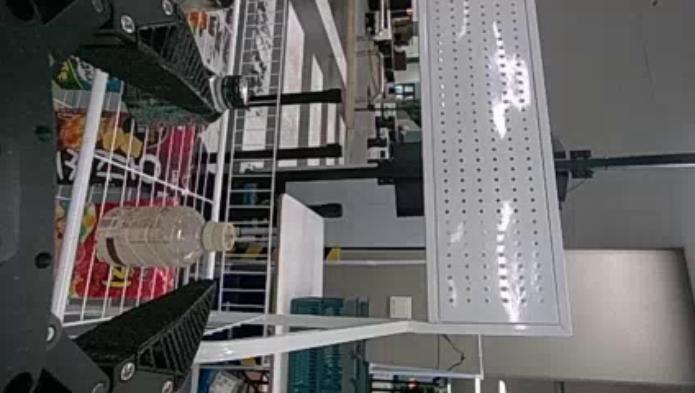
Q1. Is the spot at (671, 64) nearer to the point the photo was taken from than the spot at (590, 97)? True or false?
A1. true

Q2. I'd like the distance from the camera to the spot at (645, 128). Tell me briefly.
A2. Roughly 2.15 m from the viewpoint.

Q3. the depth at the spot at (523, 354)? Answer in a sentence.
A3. It's about 1.87 m away.

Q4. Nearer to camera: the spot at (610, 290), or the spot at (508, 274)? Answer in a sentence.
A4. The spot at (508, 274) is the nearer one.

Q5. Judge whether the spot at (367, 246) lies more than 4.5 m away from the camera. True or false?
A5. false

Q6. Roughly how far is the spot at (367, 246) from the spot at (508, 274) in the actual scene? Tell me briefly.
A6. About 1.73 m apart.

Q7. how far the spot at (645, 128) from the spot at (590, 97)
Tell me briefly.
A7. Roughly 0.65 m.

